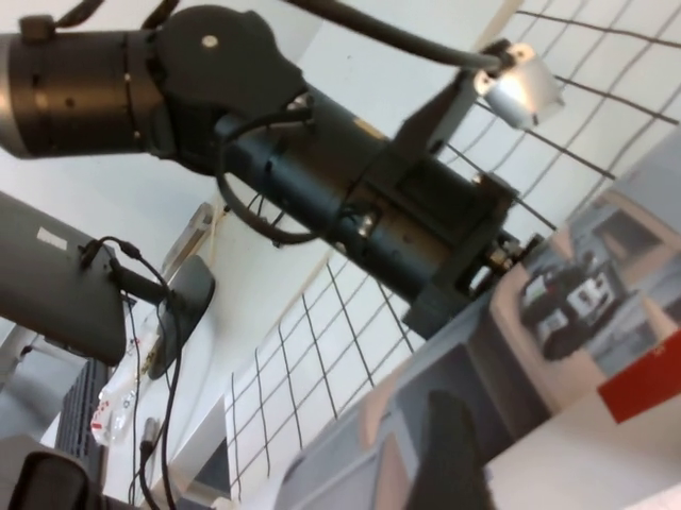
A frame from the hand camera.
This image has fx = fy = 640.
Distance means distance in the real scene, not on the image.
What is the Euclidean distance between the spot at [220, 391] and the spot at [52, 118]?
Around 46.6 centimetres.
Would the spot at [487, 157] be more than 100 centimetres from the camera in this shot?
No.
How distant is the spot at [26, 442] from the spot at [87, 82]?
About 30.4 centimetres, straight-line.
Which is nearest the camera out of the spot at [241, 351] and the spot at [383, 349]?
Should be the spot at [383, 349].
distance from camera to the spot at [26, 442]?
Its depth is about 47.4 centimetres.
